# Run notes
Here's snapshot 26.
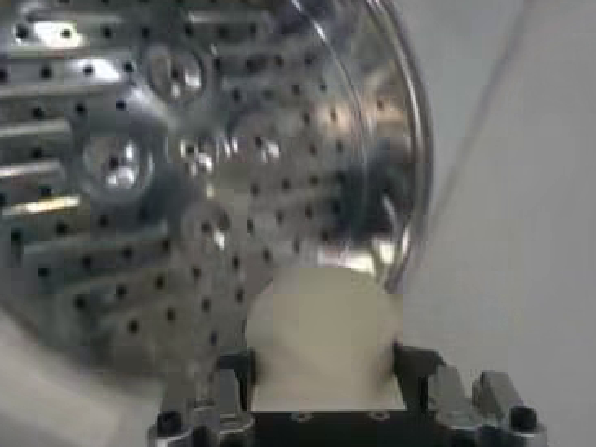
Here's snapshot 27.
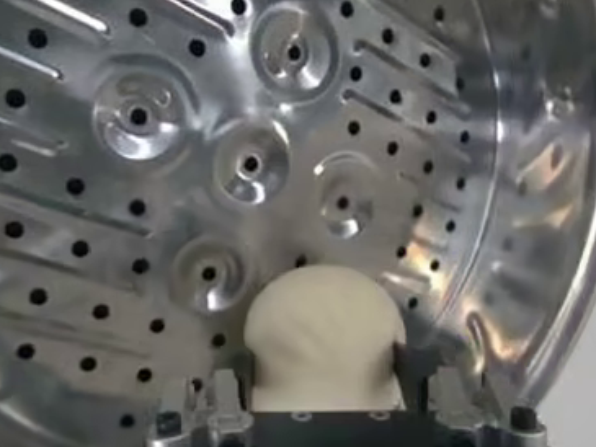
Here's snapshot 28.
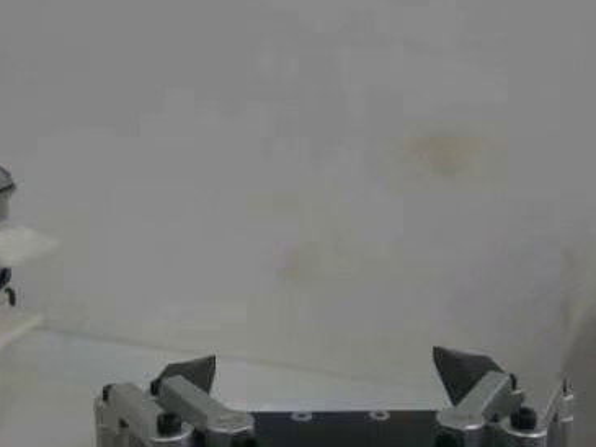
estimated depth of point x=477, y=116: 69.4 cm
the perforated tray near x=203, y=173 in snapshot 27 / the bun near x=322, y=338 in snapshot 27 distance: 8.7 cm
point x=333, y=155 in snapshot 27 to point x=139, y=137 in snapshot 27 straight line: 8.8 cm
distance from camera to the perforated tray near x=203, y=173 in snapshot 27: 22.9 cm
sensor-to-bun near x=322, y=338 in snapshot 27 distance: 23.0 cm
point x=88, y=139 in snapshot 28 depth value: 67.6 cm
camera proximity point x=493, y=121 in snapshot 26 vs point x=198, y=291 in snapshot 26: Point x=198, y=291 in snapshot 26
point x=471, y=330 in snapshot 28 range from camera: 72.9 cm
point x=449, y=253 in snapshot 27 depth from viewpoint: 28.9 cm
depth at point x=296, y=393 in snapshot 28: 64.0 cm
